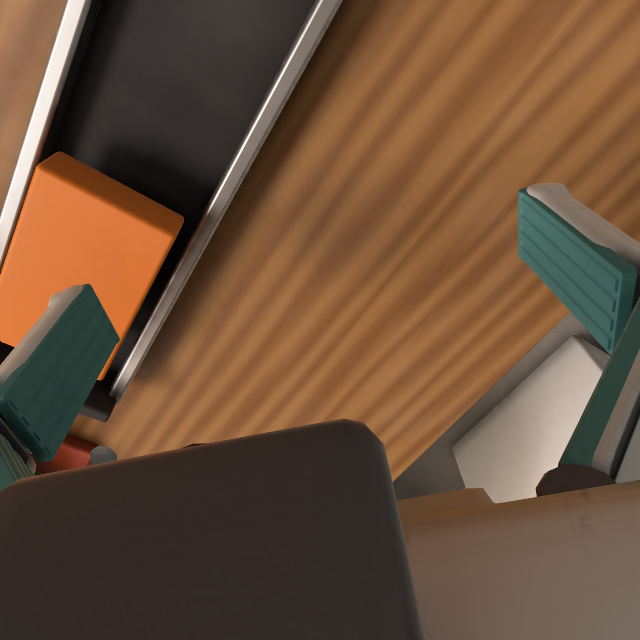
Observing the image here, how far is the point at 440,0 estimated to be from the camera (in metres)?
0.202

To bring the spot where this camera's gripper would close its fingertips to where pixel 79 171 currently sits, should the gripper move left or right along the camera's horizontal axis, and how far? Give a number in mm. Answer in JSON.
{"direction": "left", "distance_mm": 91}

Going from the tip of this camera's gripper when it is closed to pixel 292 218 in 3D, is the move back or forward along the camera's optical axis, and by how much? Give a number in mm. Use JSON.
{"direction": "forward", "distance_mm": 78}

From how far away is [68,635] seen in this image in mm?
28

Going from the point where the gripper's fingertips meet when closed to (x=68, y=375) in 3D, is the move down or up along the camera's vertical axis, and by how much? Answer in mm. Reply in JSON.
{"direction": "down", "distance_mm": 34}

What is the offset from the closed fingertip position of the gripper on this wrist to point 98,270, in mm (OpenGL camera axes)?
(-88, 3, -39)

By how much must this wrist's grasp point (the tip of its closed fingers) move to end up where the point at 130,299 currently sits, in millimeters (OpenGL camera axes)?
(-78, -9, -47)

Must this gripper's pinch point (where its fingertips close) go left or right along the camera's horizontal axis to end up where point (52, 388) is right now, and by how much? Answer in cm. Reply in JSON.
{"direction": "left", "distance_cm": 7.0}

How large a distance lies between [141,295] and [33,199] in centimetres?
5.5

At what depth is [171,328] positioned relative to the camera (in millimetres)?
283

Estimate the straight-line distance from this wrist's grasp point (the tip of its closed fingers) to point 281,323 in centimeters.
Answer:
11.5

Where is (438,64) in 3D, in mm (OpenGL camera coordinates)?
(51, 110, -215)

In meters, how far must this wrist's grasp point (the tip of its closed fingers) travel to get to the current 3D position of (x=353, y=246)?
0.093

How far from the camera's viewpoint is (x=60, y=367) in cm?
14.6

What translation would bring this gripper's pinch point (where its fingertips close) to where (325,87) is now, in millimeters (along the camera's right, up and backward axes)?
(8, 83, -46)

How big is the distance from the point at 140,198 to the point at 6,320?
8.2cm

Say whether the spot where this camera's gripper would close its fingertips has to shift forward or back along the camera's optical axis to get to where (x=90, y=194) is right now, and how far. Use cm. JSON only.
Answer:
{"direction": "forward", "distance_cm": 2.1}

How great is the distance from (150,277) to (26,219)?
51 millimetres

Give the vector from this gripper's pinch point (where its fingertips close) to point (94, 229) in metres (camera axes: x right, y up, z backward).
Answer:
(-0.085, 0.019, -0.029)

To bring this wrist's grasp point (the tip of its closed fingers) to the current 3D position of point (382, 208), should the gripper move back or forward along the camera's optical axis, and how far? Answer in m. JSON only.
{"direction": "forward", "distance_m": 0.077}
